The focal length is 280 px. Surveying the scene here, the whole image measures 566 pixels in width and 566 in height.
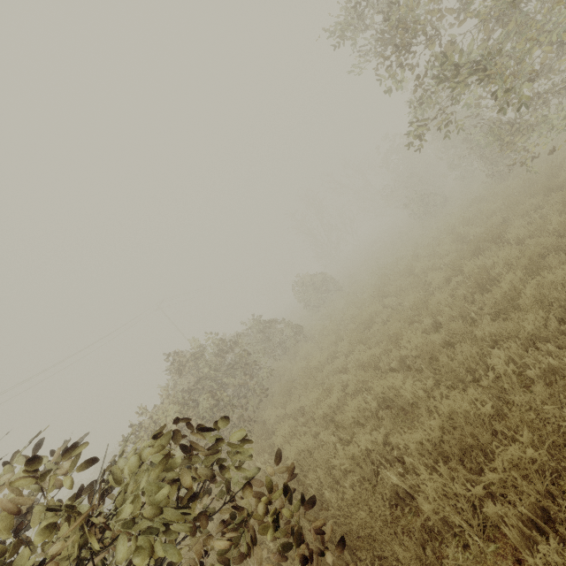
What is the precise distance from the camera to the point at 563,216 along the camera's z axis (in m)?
5.70

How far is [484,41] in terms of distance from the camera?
5.15m

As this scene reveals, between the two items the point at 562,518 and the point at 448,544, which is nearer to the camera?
the point at 562,518

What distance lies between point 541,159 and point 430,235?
445 centimetres

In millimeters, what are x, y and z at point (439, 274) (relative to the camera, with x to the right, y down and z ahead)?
(4262, -229, 7727)

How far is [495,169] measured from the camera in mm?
12055

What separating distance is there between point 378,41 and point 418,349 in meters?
6.72

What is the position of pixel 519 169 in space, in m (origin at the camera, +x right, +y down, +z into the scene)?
(9.33, -4.48, 11.16)

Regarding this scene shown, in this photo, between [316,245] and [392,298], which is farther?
[316,245]

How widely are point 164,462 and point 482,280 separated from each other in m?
6.44

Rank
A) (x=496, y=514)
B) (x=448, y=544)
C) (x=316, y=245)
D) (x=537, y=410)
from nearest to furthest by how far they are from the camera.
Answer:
1. (x=496, y=514)
2. (x=448, y=544)
3. (x=537, y=410)
4. (x=316, y=245)

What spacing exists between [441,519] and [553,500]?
98 centimetres

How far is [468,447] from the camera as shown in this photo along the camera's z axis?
9.83 ft

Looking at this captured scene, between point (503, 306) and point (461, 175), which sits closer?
point (503, 306)

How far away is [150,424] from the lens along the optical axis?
306 inches

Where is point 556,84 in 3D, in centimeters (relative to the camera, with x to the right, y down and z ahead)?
(663, -481, 685)

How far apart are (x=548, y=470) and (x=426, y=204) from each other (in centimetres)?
1758

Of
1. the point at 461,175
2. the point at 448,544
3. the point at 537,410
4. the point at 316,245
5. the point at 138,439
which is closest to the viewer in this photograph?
the point at 448,544

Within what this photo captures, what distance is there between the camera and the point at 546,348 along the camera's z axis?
3.59m

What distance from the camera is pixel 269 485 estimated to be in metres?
2.40

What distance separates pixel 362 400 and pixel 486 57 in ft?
18.6

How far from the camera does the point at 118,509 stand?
2027mm

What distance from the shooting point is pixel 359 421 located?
5.33m
